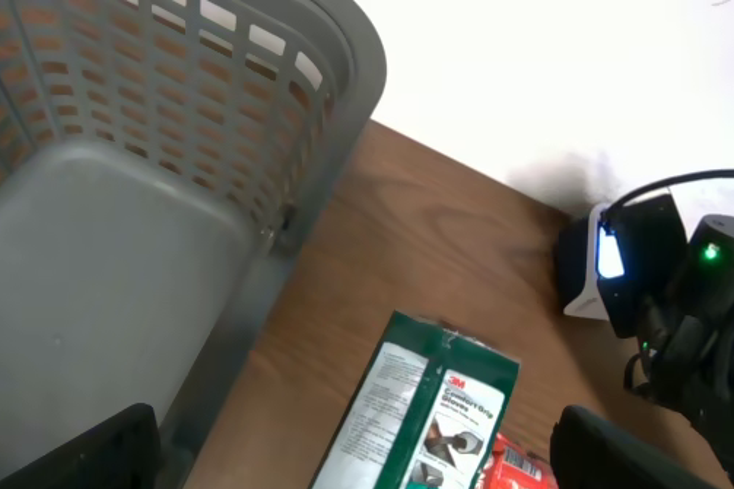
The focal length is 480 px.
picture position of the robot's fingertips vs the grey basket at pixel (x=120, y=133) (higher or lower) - Lower.
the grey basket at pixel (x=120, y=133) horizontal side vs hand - Left.
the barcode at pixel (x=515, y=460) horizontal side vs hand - Right.
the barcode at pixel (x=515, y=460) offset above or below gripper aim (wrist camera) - 12 inches down.
